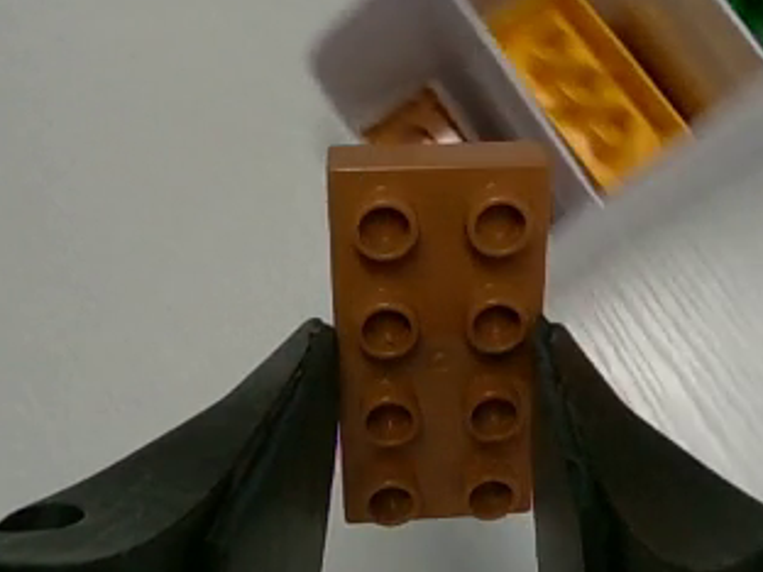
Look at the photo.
Seen from the reverse side of a transparent slide of this photo, which side of the brown brick @ <438, 328> is the yellow-orange brick @ <580, 74> on: right or left? Answer: left
For someone facing the camera, would it be right to tell them the yellow-orange brick @ <580, 74> is on their left compared to the brown brick @ <438, 328>? Answer: yes
If the camera moved only as far as the yellow-orange brick @ <580, 74> is away, would it still fall short of the brown brick @ <438, 328>? Answer: no
Scanning this photo from bottom to top, which do you reach first, the yellow-orange brick @ <580, 74> or the brown brick @ <438, 328>? Answer: the brown brick
Suppose the lens is sharp at the distance of the yellow-orange brick @ <580, 74>. Is the brown brick @ <438, 328> blurry from being behind the focus or in front of the focus? Answer: in front of the focus
